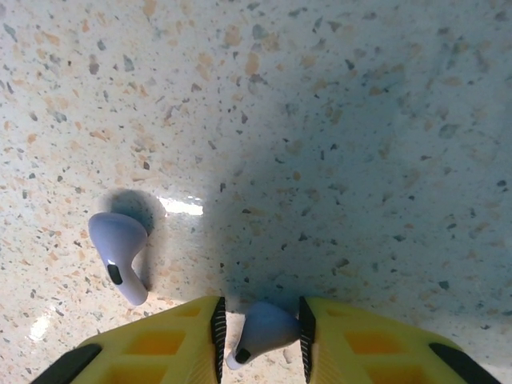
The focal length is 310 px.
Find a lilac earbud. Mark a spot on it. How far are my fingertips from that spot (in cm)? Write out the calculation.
Where the fingertips would meet: at (261, 311), depth ~ 9.3 cm
Lilac earbud: at (118, 236), depth ~ 8.2 cm
Forward = object depth - fingertip depth = 8.2 - 9.3 = -1.1 cm
Right of the fingertips ~ -3.8 cm
Down from the fingertips ~ -2.4 cm
Total distance = sqrt(forward**2 + right**2 + down**2) = sqrt((-1.1)**2 + (-3.8)**2 + (-2.4)**2) = 4.6 cm
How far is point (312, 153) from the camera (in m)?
0.074
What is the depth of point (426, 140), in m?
0.068
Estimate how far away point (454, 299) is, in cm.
8.0
